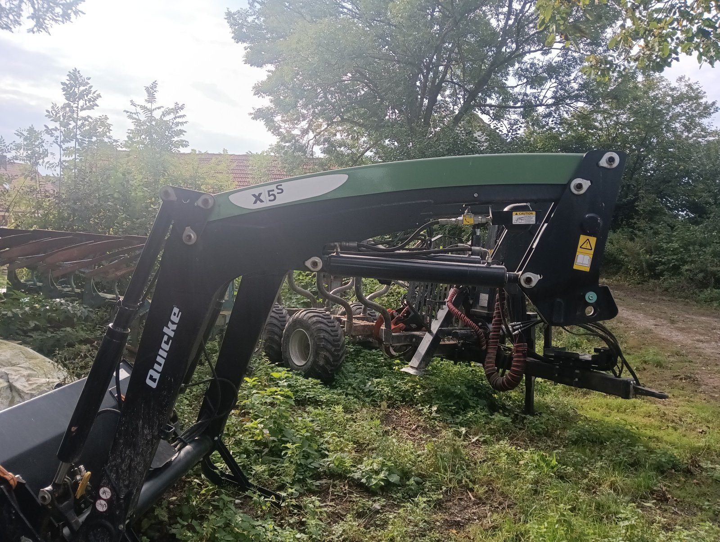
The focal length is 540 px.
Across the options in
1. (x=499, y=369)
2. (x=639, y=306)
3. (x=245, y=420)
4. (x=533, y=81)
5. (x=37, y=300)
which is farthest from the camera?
(x=533, y=81)

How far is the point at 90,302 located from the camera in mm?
6391

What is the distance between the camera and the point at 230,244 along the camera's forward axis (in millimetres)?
2162

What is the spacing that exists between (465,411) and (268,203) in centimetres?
368

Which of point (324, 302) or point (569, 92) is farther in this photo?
point (569, 92)

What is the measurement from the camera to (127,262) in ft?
21.4

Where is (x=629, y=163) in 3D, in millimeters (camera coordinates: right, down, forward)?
(8938, -3554, 17828)

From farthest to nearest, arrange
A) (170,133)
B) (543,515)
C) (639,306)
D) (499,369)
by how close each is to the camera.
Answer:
(639,306)
(170,133)
(499,369)
(543,515)

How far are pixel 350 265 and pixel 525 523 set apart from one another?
6.84 ft

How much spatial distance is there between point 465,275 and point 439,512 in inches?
76.2

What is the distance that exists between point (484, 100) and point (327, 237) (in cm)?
1429

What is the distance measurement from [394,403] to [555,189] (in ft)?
12.0

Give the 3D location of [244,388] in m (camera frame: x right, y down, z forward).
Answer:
(-0.98, 1.00, 4.58)

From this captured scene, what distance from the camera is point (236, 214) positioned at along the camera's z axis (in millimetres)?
2123

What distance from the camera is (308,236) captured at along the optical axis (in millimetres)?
2146

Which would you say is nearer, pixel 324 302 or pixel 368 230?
pixel 368 230

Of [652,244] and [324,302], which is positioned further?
[652,244]

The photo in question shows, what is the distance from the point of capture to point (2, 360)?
409 cm

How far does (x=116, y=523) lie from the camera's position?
210cm

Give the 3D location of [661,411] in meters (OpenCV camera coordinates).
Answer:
(3.17, 1.47, 5.64)

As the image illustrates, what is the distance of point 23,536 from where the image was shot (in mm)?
1973

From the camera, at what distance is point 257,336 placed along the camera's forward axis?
2.78 metres

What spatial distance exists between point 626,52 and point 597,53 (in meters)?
7.03
